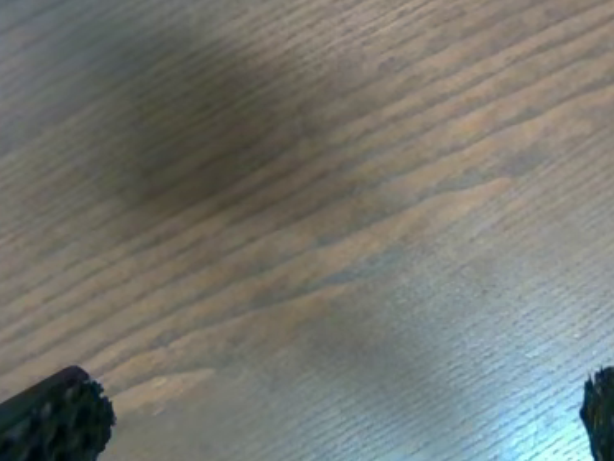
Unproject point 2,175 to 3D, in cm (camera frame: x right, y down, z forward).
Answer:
(-14.5, -2.7, 26.4)

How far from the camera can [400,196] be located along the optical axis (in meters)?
0.243

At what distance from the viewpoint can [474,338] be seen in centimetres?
23.4

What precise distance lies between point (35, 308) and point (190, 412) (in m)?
0.087

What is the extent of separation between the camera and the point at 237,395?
0.243 m

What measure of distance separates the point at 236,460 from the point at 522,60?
22.4 centimetres

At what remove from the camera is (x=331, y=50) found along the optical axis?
0.252m

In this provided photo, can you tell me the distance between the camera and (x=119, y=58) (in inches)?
10.37

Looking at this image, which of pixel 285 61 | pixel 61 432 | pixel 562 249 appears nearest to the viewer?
pixel 61 432

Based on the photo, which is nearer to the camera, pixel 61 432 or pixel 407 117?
pixel 61 432

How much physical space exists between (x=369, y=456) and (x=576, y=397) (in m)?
0.094

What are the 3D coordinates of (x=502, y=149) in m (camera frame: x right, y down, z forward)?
(0.091, -0.038, 0.240)

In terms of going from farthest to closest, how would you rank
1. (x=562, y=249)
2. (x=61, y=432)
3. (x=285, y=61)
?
(x=285, y=61) > (x=562, y=249) > (x=61, y=432)

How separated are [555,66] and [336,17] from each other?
0.349ft

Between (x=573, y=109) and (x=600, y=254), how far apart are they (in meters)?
0.068

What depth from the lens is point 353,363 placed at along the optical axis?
23.9 centimetres

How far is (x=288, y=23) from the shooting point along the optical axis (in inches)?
10.07

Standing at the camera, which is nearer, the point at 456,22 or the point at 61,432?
the point at 61,432

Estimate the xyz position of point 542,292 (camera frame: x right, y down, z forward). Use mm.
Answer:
(105, 28, 233)

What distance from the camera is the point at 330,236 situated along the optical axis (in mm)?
245

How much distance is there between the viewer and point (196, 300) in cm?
24.9

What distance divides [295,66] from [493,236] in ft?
0.399

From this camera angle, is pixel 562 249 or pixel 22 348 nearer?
pixel 562 249
